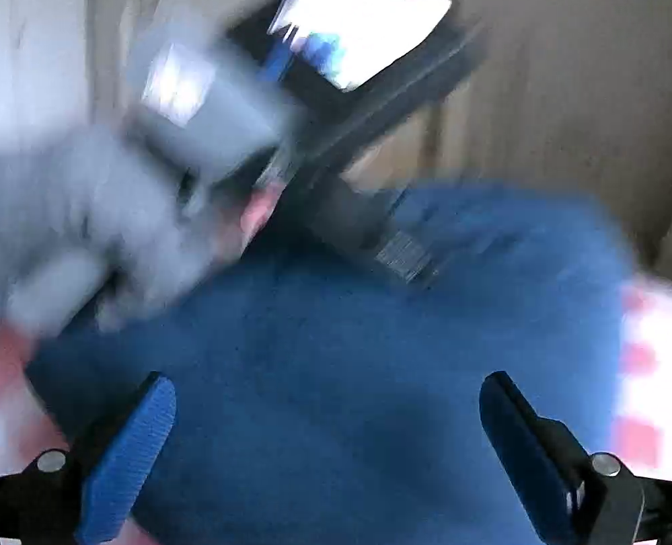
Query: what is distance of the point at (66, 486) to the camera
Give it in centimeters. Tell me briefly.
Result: Roughly 6.4 centimeters from the viewpoint.
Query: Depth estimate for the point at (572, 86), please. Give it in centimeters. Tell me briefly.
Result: 88.1 centimeters.
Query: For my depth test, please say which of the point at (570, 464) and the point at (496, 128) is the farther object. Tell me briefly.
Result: I'd go with the point at (496, 128).
